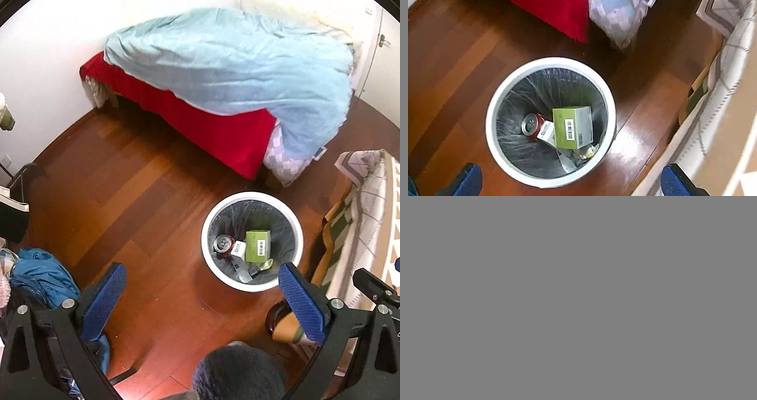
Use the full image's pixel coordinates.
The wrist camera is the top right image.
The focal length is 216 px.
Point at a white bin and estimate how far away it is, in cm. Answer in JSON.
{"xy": [550, 180], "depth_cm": 35.3}
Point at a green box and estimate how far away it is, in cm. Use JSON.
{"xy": [573, 128], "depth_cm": 44.7}
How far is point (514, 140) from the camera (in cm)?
46.3
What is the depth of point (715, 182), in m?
0.157
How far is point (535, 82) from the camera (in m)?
0.469
